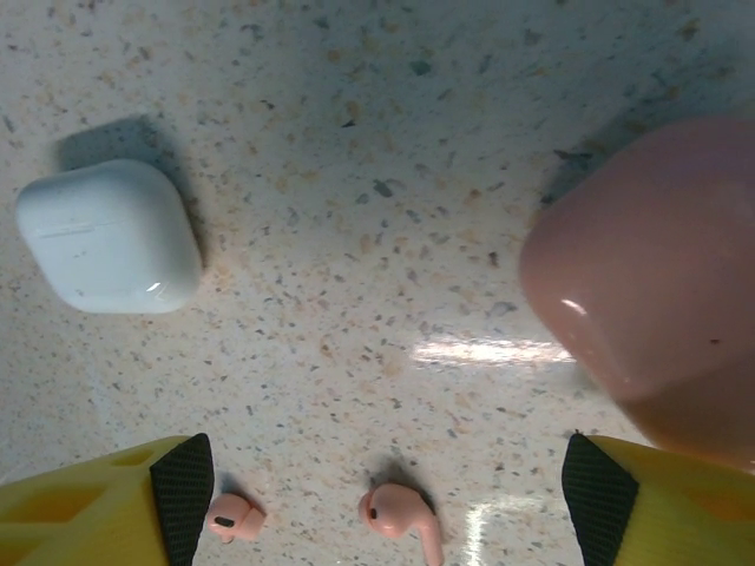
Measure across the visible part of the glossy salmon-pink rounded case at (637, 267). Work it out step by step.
True size ≈ 5.4 cm
Edge pixels: (637, 140), (637, 427)
Size in pixels = 427 - 140 = 287 px
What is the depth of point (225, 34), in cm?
10.6
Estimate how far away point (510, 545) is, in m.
0.135
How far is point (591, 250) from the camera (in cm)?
7.9
